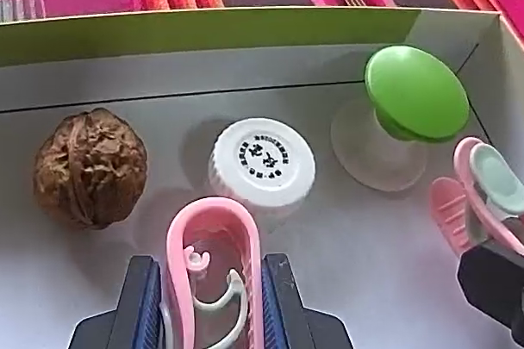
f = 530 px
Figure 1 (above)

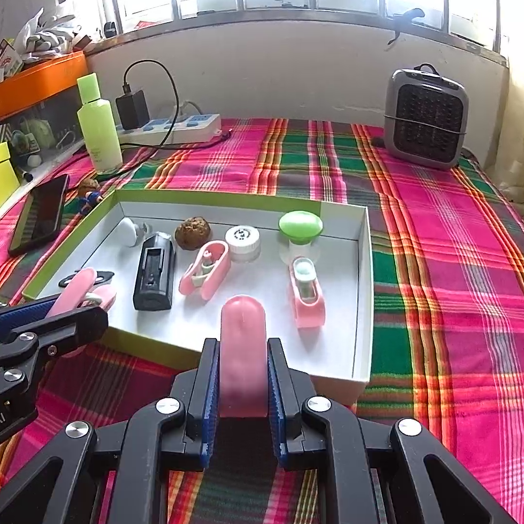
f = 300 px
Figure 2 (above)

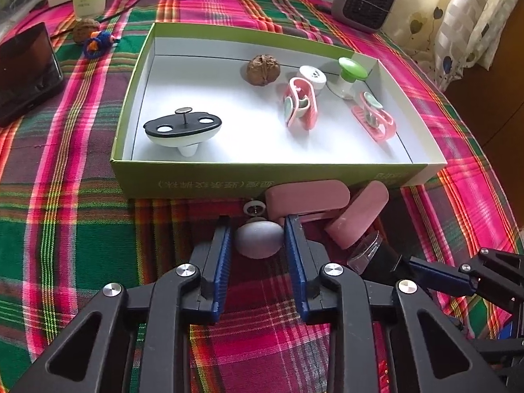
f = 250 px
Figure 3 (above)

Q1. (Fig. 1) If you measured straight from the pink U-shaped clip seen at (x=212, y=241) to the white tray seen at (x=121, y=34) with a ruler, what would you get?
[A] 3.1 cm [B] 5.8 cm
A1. [B] 5.8 cm

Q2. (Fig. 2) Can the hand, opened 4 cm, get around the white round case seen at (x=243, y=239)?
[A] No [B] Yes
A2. [B] Yes

